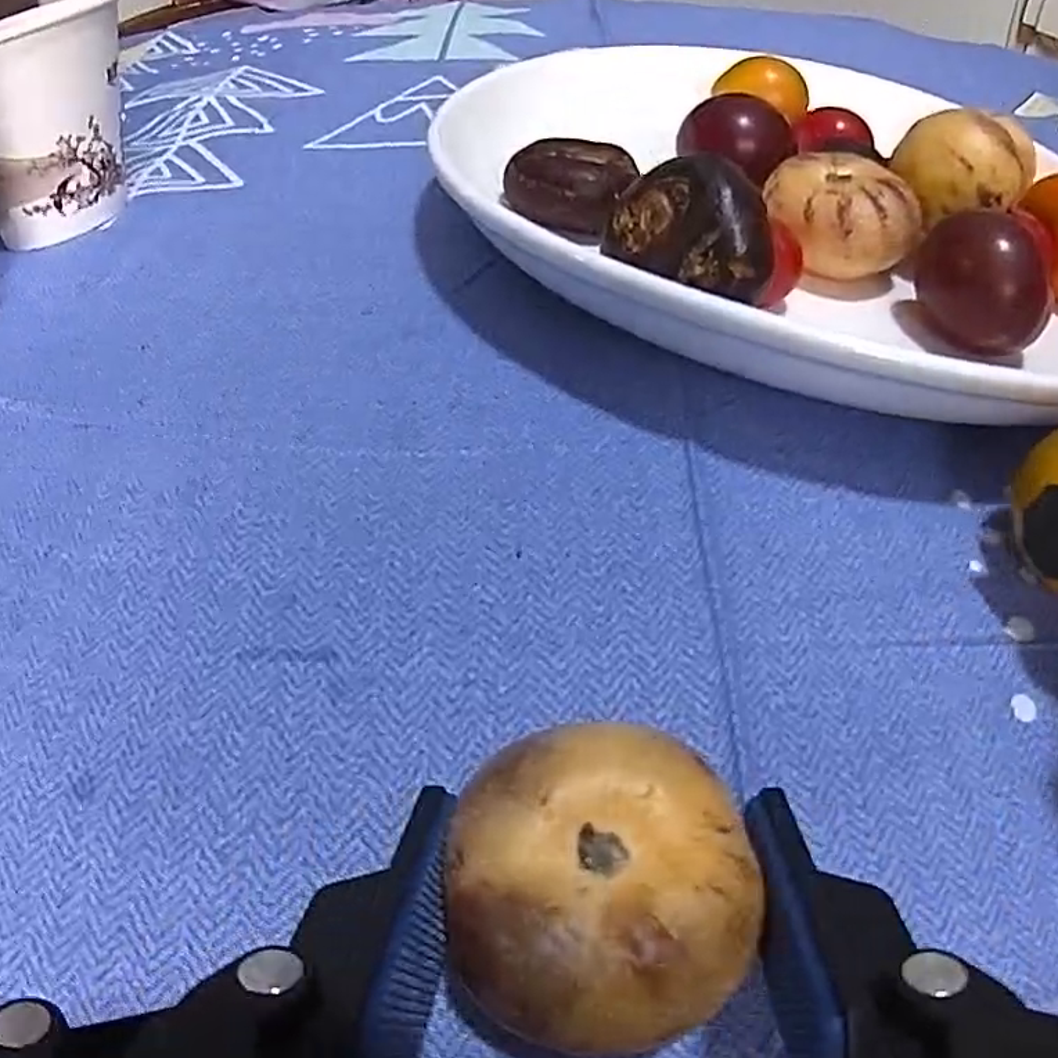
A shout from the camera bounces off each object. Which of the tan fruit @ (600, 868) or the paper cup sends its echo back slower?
the paper cup
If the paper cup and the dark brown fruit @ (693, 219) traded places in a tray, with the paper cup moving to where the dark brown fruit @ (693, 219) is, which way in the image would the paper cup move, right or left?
right
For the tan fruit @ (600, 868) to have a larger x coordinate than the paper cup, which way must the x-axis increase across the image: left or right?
right
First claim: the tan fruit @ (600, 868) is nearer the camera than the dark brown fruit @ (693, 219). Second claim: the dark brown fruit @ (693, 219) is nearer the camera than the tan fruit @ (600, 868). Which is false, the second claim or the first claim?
the second claim
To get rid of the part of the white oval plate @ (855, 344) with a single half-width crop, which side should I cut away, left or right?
right
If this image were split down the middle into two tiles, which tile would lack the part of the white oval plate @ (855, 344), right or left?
left
